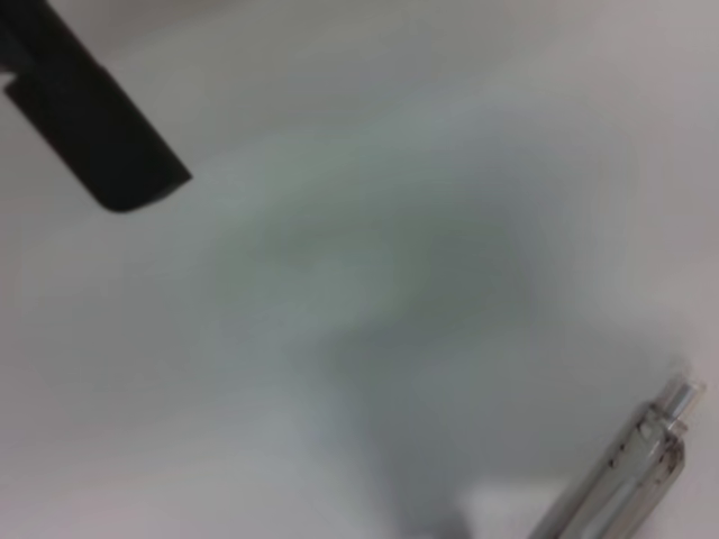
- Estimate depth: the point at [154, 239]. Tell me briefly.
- Its depth is about 0.189 metres.
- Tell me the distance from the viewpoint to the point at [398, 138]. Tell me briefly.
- The point at [398, 138] sits about 0.186 metres away.
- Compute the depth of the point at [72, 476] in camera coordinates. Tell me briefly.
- 0.193 metres or so.
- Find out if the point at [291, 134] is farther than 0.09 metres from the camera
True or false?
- True.
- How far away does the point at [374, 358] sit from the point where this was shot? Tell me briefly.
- Depth: 0.189 metres.
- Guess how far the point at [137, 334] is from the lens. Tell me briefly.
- About 0.190 metres.
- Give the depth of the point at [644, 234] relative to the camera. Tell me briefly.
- Roughly 0.186 metres.
